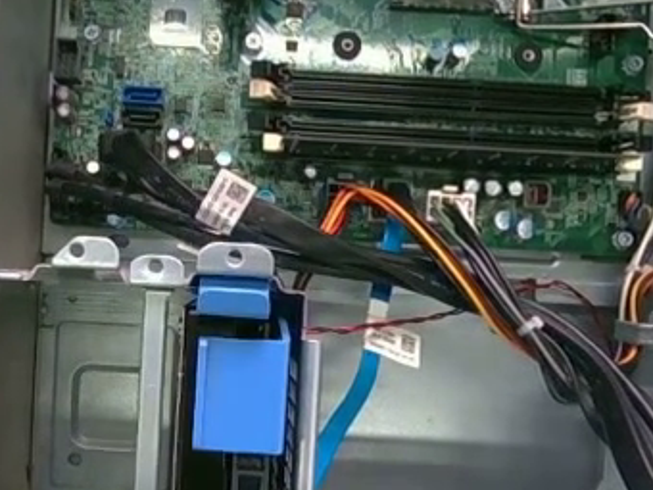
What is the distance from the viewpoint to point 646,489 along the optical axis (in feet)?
0.75

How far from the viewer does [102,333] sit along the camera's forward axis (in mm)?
317

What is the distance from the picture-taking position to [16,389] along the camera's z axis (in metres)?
0.28

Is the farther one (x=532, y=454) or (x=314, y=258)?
(x=532, y=454)

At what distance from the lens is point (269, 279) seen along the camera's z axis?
0.580 feet

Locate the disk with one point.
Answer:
(239, 394)

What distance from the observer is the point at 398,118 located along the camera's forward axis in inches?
12.75

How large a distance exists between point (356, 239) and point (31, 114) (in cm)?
13.7

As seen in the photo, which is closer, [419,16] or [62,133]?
[62,133]

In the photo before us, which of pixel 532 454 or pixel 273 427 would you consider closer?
pixel 273 427

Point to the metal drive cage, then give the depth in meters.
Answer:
(98, 394), 0.316 meters

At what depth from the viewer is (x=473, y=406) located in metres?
0.34

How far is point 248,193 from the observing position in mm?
240

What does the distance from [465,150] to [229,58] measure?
0.338 feet

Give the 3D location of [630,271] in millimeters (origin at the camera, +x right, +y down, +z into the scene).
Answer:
(121, 11, 324)

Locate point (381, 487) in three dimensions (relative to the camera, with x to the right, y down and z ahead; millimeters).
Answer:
(24, 108, 338)

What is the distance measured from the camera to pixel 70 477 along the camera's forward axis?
31.2cm

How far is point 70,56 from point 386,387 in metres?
0.20

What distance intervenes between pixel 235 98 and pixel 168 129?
3.2cm
